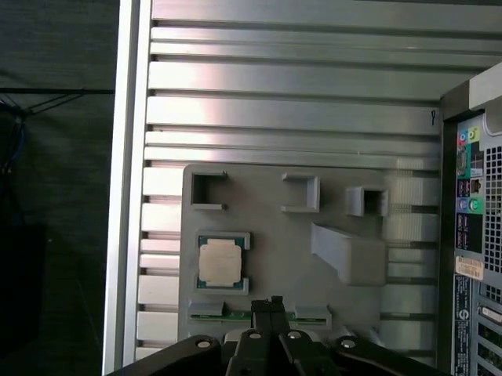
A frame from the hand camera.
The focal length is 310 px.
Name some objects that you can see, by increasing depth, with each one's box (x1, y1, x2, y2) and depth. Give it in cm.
1. green RAM module: [191, 311, 326, 325], 32.3 cm
2. gray plastic fixture plate: [178, 163, 384, 340], 33.5 cm

